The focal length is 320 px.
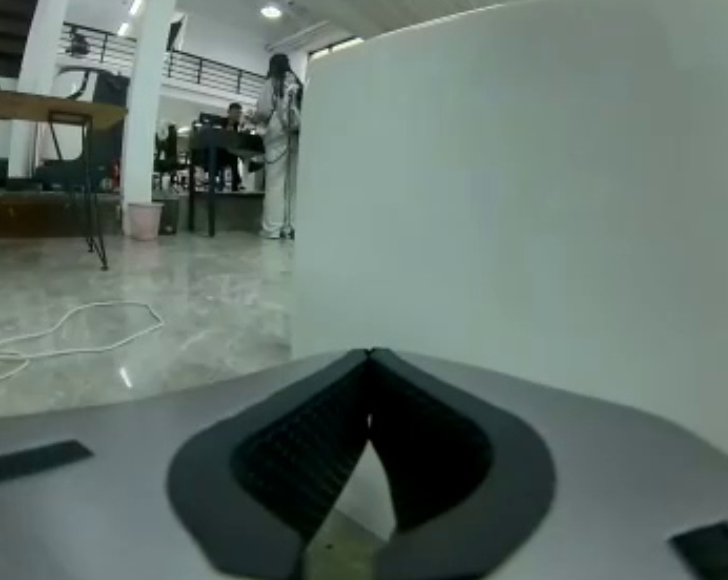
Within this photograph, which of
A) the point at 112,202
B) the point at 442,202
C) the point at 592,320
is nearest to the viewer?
the point at 592,320

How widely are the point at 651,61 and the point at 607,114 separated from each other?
4.9cm

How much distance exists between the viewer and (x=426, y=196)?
0.850ft

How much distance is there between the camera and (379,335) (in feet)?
1.079

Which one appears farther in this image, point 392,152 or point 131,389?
point 131,389

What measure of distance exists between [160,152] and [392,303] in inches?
242.49

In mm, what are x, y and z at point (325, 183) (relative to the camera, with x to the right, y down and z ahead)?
(-43, -114, 330)

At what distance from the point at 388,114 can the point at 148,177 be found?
2.689 m

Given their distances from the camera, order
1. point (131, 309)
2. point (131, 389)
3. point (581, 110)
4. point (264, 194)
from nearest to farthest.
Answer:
1. point (581, 110)
2. point (131, 389)
3. point (131, 309)
4. point (264, 194)

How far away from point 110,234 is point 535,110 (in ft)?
9.409

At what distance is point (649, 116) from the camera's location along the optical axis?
14.2 cm

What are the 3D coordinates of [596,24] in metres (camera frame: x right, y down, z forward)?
(0.165, -0.170, 0.137)

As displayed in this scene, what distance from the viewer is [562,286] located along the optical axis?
21.2 cm

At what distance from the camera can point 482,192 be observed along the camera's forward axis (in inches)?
9.00

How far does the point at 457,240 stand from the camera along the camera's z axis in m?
0.253

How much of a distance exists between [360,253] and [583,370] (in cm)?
22.0

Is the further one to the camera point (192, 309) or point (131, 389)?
point (192, 309)

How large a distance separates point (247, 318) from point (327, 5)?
399.4 cm

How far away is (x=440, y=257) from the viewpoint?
26.7cm

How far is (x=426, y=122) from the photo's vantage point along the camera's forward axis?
0.240 metres

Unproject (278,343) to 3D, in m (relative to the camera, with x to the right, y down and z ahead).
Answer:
(-0.235, 0.154, 0.898)

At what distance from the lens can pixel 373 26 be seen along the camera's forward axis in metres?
3.579
